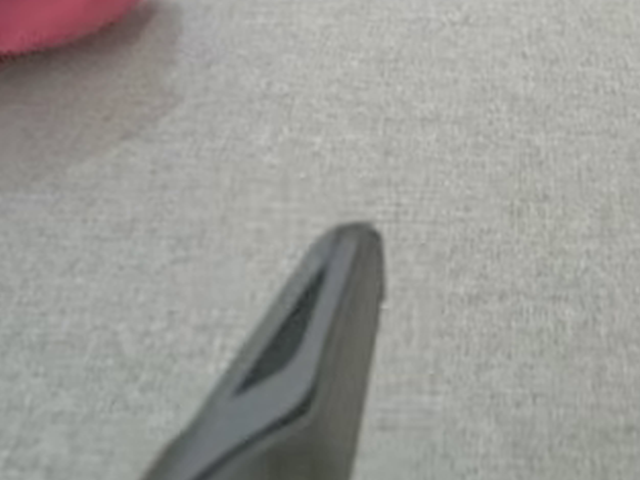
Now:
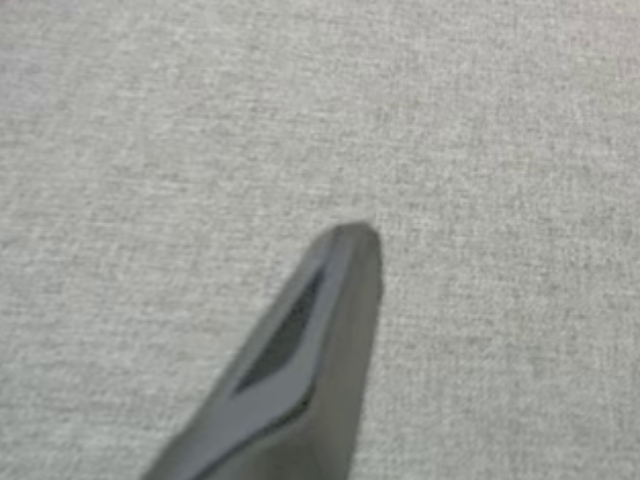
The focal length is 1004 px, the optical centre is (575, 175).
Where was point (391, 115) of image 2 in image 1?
[523, 210]
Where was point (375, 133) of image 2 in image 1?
[511, 230]
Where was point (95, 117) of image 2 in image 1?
[253, 229]
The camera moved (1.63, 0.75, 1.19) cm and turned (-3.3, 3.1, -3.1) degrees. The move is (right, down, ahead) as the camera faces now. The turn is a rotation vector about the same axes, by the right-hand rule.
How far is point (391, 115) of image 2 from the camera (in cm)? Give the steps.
Match in image 1: (523, 210)
Lens distortion: small
Corrected for the turn = (523, 210) rotated by (3.3, -3.1, 3.1) degrees = (468, 148)
Shift in x = 468 - 391 = 77 px
Pixels from centre = 468 - 575 = -107 px
Depth = (focal length * move right - pixels from centre * move ahead) / shift = (1004 * 1.63 - (-107) * 1.19) / 77 = (1636.52 - (-127.33)) / 77 = 1763.85 / 77 = 22.9 cm
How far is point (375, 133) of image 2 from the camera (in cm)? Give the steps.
Match in image 1: (511, 230)
Lens distortion: small
Corrected for the turn = (511, 230) rotated by (3.3, -3.1, 3.1) degrees = (455, 167)
Shift in x = 455 - 375 = 80 px
Pixels from centre = 455 - 575 = -120 px
Depth = (focal length * move right - pixels from centre * move ahead) / shift = (1004 * 1.63 - (-120) * 1.19) / 80 = (1636.52 - (-142.8)) / 80 = 1779.32 / 80 = 22.2 cm
